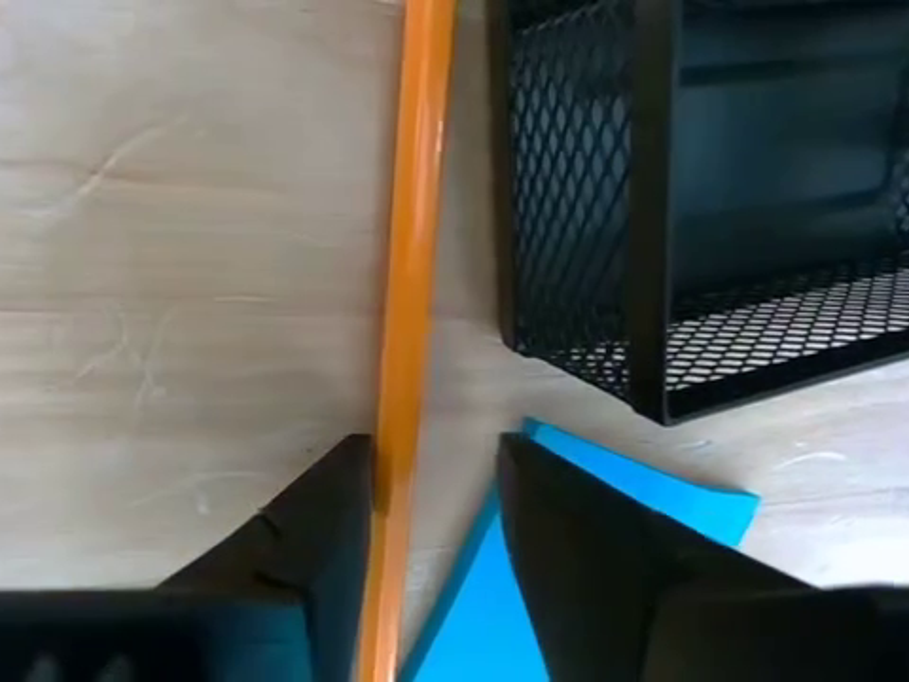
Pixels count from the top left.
(1) For the pencil at 408,323, give the up-or-down offset from the gripper's boresight in the wrist image.
Options: up 2.6 centimeters | down 2.6 centimeters
Solution: up 2.6 centimeters
(2) side-to-side offset of the pencil at 408,323 from fingertips
Solution: Left 0.4 centimeters
